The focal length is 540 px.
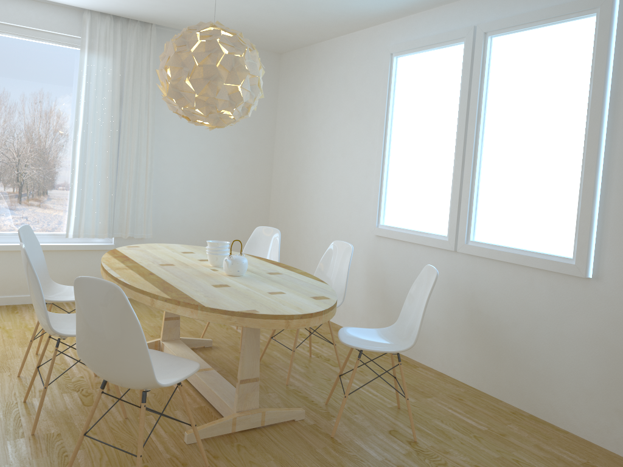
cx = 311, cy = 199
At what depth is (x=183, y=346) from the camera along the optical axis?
12.3 feet

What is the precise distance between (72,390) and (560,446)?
2.75m

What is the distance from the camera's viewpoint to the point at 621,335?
2.87 m

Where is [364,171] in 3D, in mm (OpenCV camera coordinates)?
(469, -250, 4747)

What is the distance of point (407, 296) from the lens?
3174 millimetres

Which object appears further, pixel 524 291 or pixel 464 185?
pixel 464 185

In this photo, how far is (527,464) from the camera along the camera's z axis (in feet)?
8.78

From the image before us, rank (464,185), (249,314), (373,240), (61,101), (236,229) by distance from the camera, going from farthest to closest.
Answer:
1. (236,229)
2. (61,101)
3. (373,240)
4. (464,185)
5. (249,314)

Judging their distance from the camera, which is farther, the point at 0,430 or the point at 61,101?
the point at 61,101

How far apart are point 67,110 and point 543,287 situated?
431cm

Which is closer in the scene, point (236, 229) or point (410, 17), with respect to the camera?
point (410, 17)

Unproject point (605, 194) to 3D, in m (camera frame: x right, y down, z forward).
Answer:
(1.62, -0.03, 2.97)

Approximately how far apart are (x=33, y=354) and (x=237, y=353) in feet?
4.52

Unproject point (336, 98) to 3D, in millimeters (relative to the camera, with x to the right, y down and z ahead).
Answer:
(241, -970, 5150)

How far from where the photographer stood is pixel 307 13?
14.7 ft

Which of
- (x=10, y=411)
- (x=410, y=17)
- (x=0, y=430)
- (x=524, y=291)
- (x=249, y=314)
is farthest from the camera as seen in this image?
(x=410, y=17)

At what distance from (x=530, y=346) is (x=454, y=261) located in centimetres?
77

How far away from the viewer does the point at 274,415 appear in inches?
113

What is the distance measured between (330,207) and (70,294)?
2.46m

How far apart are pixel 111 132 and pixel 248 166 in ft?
4.97

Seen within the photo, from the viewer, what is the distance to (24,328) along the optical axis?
418cm

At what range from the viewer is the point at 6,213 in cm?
482

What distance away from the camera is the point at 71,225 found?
4962 mm
